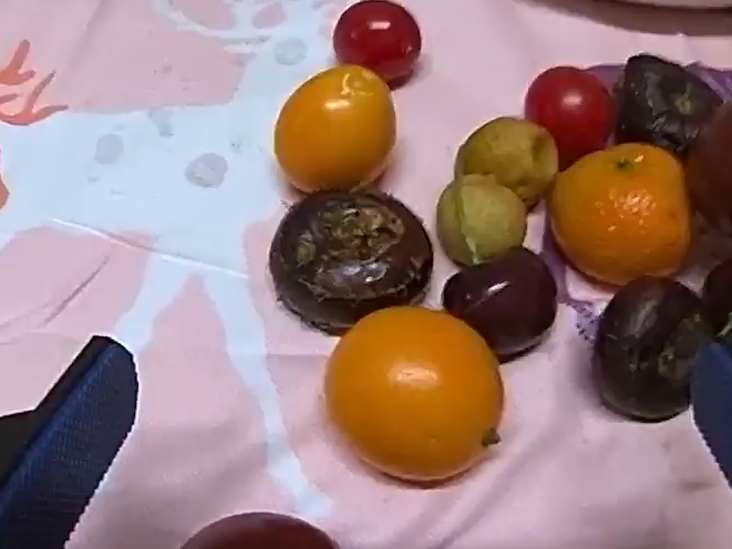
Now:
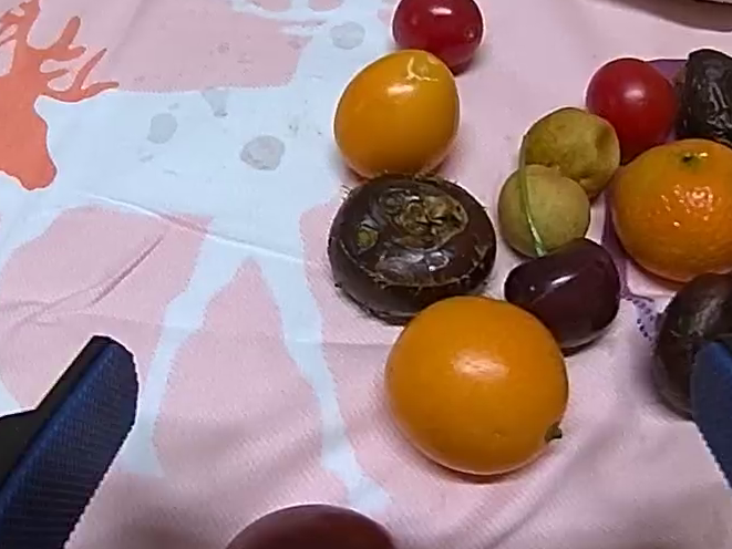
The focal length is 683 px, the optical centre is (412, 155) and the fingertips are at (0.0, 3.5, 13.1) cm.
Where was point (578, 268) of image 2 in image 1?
[512, 275]
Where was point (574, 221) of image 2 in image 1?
[509, 229]
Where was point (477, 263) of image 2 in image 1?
[414, 274]
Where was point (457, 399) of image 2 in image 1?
[391, 407]
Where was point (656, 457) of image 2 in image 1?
[600, 460]
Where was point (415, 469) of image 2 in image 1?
[359, 476]
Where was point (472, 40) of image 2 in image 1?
[410, 53]
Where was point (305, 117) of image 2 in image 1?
[247, 134]
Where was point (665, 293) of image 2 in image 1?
[603, 297]
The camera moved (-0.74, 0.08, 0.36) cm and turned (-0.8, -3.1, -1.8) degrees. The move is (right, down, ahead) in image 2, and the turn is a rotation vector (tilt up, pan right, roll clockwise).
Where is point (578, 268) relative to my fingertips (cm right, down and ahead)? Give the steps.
Match in image 1: (512, 275)
Lens distortion: too large to triangulate
Depth by eye ~ 15.6 cm
Right of the camera ~ 3.9 cm
Down from the camera ~ 2.7 cm
From the fingertips = (right, down, depth) - fingertips = (3.9, 2.7, 15.6) - (0.0, 3.5, 13.1) = (3.9, -0.8, 2.5) cm
Would the fingertips close on that exact spot? no
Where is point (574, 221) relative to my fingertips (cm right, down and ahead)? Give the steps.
Match in image 1: (509, 229)
Lens distortion: too large to triangulate
Depth by eye ~ 17.4 cm
Right of the camera = (x - centre x) * depth / focal length = (574 - 412) * 17.4 / 683 = 4.1 cm
Down from the camera = (y - centre y) * depth / focal length = (221 - 155) * 17.4 / 683 = 1.7 cm
From the fingertips = (right, down, depth) - fingertips = (4.1, 1.7, 17.4) - (0.0, 3.5, 13.1) = (4.1, -1.8, 4.3) cm
Would the fingertips close on that exact spot? no
